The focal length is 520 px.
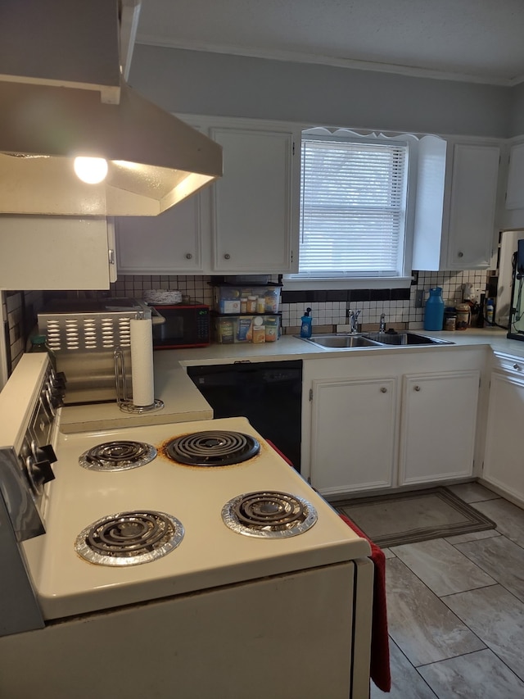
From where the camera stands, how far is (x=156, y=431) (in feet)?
5.67

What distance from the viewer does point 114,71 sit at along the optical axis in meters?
0.74

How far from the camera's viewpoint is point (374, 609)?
1.26 m

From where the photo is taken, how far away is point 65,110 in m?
0.76

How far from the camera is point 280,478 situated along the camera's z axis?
4.56 ft

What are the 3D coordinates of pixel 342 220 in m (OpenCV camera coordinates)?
(0.56, -0.89, 3.58)

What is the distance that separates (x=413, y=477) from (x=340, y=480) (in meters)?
0.50

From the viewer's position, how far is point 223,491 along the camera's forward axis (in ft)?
4.31

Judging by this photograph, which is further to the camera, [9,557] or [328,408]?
[328,408]

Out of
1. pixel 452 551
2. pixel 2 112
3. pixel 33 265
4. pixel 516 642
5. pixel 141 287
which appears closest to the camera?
pixel 2 112

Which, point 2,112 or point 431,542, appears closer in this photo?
point 2,112

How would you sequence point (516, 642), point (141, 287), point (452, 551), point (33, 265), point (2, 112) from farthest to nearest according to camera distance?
point (141, 287) > point (452, 551) > point (516, 642) > point (33, 265) > point (2, 112)

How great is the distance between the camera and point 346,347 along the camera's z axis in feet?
11.7

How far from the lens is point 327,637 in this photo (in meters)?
1.10

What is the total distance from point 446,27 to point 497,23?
0.80 feet

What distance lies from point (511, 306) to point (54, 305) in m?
2.76

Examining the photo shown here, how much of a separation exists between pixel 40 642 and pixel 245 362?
1.97 metres

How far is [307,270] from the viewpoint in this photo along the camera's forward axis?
11.6ft

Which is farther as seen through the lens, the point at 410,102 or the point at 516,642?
the point at 410,102

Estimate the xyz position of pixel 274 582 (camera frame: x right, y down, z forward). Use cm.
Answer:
(3, 47, 104)

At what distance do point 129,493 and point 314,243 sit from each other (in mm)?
2601

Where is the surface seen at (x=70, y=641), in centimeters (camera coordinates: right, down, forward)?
(-34, 52, 93)

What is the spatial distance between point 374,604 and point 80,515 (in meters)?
0.73
